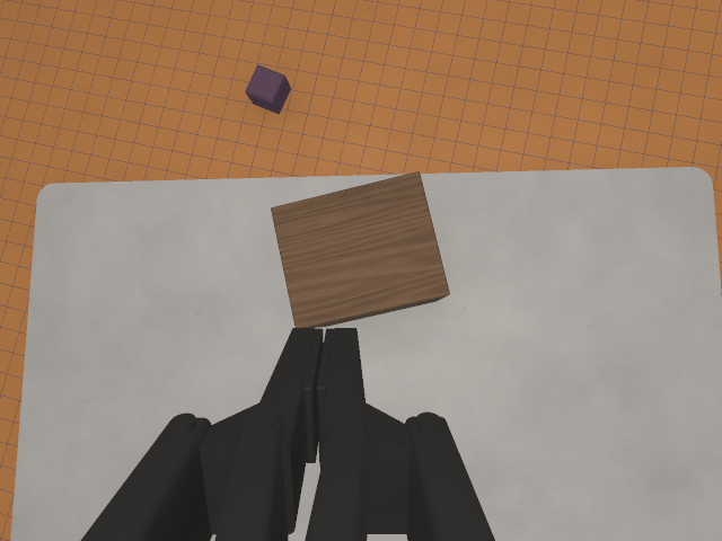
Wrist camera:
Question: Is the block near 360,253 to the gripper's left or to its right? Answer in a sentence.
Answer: That's right.

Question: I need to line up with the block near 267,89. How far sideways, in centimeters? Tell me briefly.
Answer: Roughly 5.2 cm left for the block near 267,89.

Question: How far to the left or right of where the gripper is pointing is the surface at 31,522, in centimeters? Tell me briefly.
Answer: 21.4 cm left, approximately.

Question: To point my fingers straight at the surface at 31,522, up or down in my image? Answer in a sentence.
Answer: The answer is down.

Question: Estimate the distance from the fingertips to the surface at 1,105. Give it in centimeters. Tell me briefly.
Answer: 37.6 cm in a straight line.

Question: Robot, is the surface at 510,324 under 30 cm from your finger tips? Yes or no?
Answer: yes

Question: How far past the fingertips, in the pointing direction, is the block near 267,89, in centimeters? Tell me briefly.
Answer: Around 21.6 cm to go.

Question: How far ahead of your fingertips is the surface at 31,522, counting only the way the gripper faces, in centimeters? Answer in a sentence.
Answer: The surface at 31,522 is 12.8 cm ahead.

